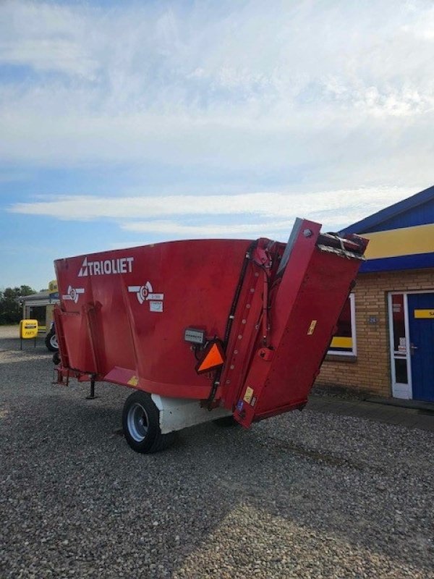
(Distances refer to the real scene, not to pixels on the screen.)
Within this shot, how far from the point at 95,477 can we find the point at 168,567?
6.32 ft

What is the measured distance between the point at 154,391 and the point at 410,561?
10.2 feet

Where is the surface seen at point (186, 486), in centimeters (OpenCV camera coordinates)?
(-33, 211, 447)

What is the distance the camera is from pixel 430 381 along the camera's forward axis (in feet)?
27.1

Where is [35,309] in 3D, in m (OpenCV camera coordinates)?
(-10.85, 1.19, 24.95)

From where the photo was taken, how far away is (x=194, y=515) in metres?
3.83

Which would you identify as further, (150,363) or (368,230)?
(368,230)

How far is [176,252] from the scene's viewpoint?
197 inches

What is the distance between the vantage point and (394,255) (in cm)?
843

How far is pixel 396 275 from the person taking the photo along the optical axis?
8633 mm

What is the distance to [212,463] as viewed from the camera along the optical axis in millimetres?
5125

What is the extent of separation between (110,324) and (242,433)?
2550 mm

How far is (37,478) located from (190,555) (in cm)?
235

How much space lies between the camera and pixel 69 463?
513 cm

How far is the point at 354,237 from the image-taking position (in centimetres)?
502

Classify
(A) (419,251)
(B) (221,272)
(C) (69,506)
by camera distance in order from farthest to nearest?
(A) (419,251)
(B) (221,272)
(C) (69,506)

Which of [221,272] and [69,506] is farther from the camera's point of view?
[221,272]

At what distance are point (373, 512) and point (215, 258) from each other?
3.01 metres

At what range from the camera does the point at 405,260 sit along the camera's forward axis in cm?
819

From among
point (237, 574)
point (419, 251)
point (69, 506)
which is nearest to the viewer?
point (237, 574)

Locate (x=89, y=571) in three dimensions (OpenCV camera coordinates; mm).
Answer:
(-923, 2037, 3025)

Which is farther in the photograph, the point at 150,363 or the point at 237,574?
the point at 150,363

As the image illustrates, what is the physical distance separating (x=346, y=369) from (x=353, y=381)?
0.29 m
